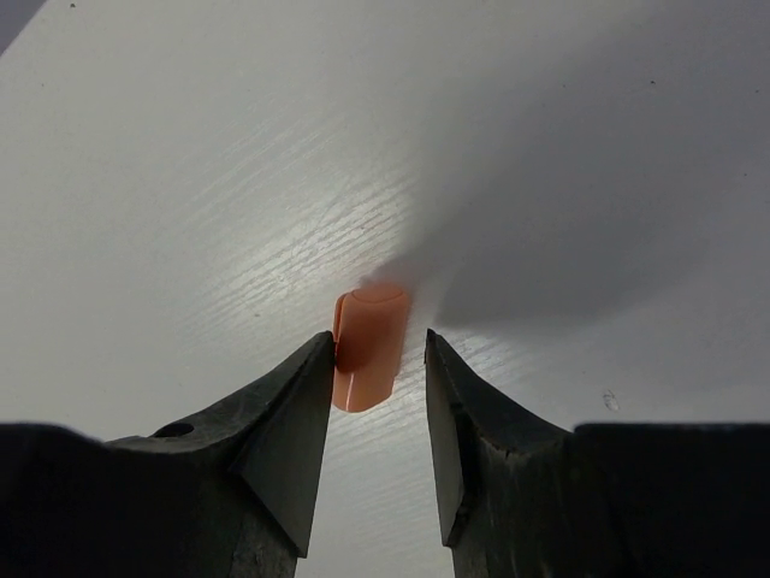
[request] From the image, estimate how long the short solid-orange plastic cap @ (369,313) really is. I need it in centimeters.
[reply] Maybe 4.1 cm.
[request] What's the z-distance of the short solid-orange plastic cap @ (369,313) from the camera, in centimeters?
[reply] The short solid-orange plastic cap @ (369,313) sits about 14.1 cm away.
